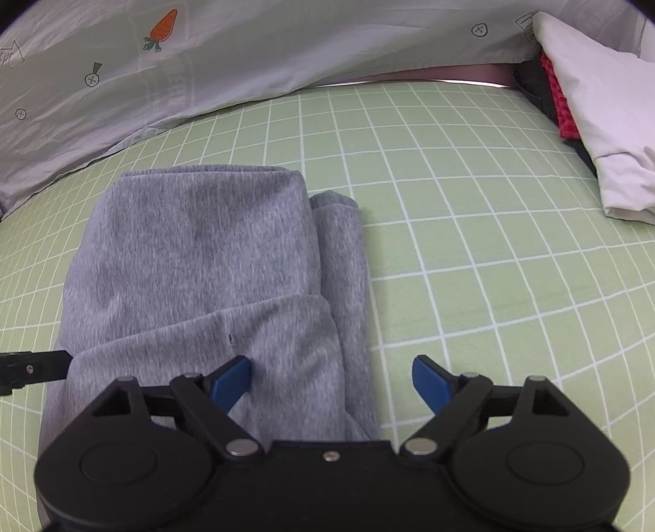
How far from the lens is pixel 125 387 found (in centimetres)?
7.2

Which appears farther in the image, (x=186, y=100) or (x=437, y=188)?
(x=186, y=100)

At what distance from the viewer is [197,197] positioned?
0.594 ft

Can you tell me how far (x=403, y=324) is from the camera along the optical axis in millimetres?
187

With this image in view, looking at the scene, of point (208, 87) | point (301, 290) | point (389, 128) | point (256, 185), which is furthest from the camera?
point (208, 87)

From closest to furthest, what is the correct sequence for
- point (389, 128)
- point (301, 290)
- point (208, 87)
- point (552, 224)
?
1. point (301, 290)
2. point (552, 224)
3. point (389, 128)
4. point (208, 87)

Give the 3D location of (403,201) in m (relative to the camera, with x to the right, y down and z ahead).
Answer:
(0.055, -0.066, 0.240)

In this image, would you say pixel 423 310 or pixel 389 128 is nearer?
pixel 423 310

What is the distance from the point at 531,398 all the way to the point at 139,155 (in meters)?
0.472

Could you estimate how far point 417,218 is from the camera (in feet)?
0.755

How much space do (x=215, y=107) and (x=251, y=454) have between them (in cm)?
43.5

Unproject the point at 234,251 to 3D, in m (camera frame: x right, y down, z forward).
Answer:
(-0.060, -0.018, 0.172)

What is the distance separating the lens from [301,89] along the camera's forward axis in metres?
0.364

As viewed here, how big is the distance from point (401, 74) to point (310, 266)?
36.9 centimetres

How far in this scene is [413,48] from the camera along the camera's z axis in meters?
0.313

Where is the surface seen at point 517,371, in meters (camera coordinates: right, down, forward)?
(0.114, 0.056, 0.163)

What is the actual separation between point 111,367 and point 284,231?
0.130 metres

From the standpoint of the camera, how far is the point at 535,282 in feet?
0.633

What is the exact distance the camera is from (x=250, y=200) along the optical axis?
0.587 ft

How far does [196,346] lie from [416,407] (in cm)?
12.6

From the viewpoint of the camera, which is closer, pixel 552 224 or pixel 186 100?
pixel 552 224

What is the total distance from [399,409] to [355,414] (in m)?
0.026

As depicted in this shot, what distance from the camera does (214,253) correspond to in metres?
0.175
